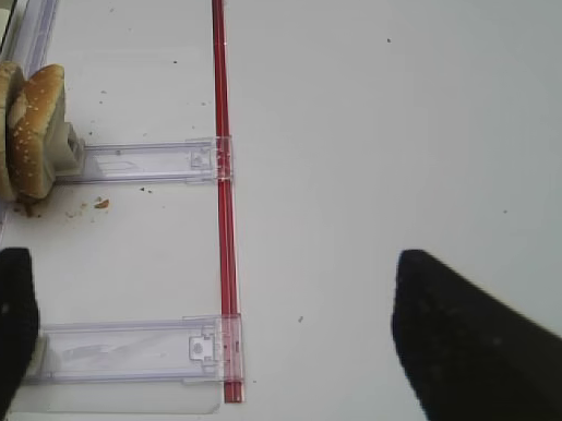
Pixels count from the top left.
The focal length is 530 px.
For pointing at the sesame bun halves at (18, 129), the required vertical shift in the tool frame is down.
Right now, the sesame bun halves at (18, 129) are 23.3 centimeters from the gripper tips.
